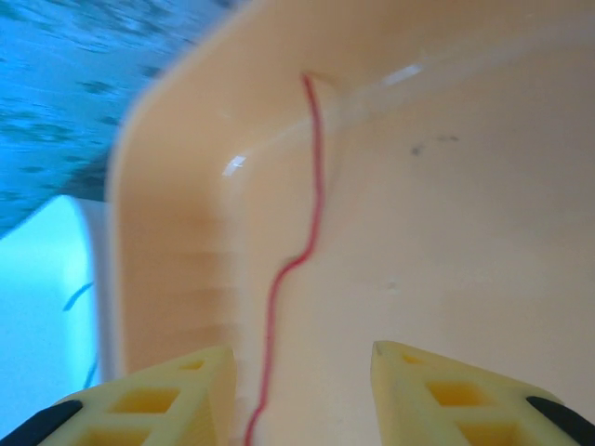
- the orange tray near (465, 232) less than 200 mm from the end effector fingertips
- yep
